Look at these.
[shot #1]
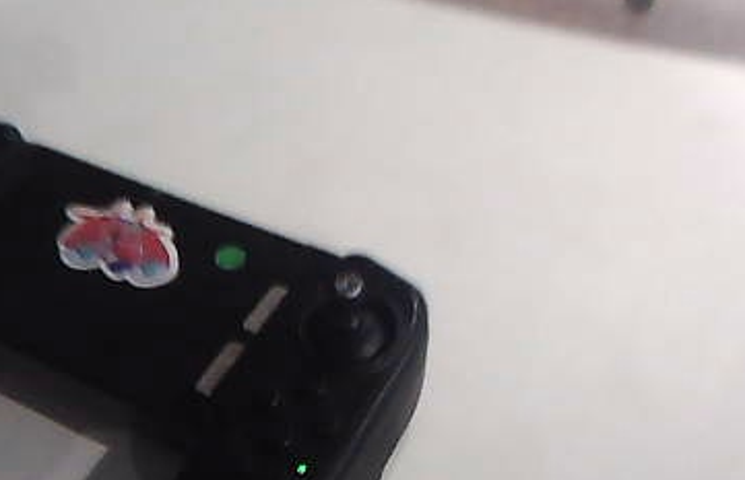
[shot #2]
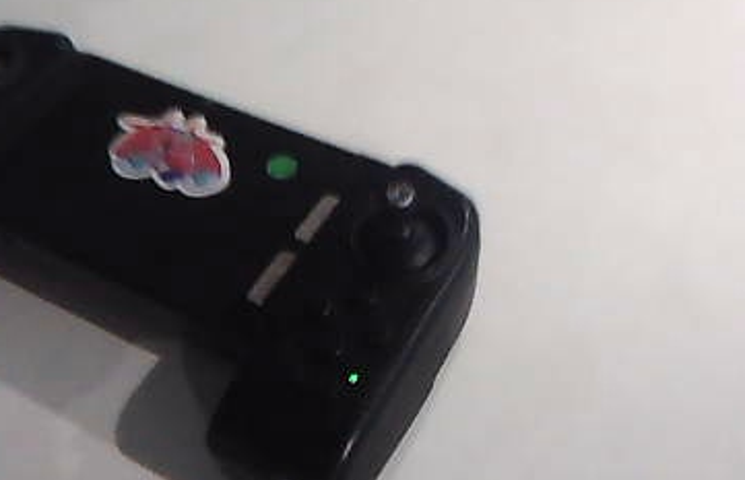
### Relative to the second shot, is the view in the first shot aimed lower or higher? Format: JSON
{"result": "higher"}

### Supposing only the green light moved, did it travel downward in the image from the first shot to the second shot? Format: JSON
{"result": "no"}

